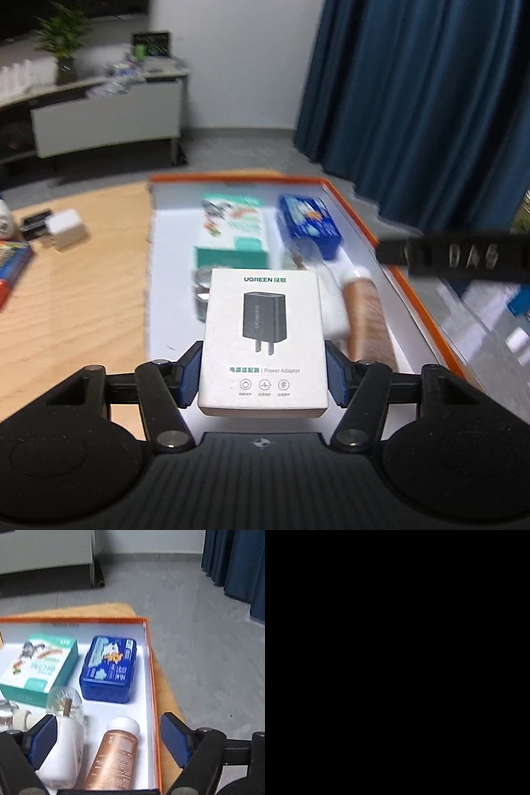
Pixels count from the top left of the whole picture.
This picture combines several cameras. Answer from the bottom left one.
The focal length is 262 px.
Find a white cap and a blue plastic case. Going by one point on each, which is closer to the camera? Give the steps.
White cap: pixel (124, 725), depth ~ 24.9 cm
Blue plastic case: pixel (109, 670), depth ~ 30.6 cm
Compare the depths: 24.9 < 30.6
Closer to the camera: white cap
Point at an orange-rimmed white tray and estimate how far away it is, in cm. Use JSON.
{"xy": [149, 678], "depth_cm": 28.8}
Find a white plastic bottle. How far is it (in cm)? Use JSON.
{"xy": [65, 750], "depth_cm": 21.3}
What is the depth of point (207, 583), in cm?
150.2
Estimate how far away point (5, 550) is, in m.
1.156
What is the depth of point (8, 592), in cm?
146.6
